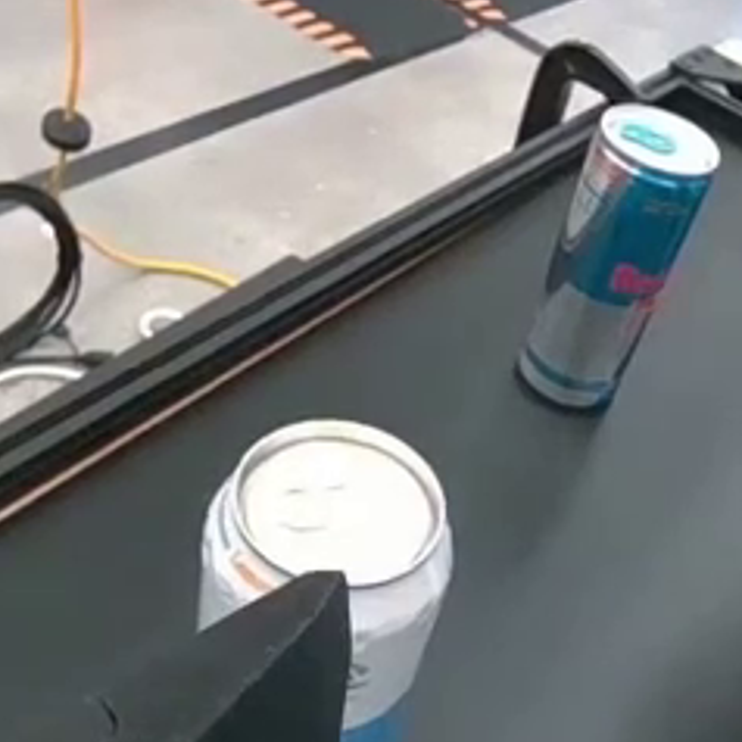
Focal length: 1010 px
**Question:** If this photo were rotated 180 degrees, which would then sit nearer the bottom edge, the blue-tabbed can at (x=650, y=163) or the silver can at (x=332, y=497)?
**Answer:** the blue-tabbed can

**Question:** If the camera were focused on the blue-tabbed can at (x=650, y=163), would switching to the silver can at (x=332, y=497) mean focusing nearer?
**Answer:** yes

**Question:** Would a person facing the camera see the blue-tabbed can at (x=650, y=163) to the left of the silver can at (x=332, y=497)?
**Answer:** yes

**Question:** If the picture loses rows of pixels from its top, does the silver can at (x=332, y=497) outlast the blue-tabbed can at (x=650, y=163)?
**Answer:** yes

